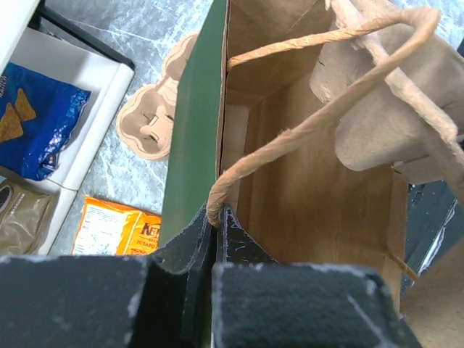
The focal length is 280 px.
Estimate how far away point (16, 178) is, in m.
0.459
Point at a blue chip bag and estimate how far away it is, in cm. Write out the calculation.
Pixel: (29, 123)
Edges: (13, 171), (49, 77)
Span in the image = √((49 − 13)² + (171 − 77)²) = 101 px
True span ≈ 16.0 cm
Distance = focal length × true span ÷ span in the image = 280 × 16.0 ÷ 101 = 44.4 cm
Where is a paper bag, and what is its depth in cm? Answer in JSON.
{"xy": [304, 204], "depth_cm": 23.8}
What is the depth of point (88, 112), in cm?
47.7
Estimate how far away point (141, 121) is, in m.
0.457
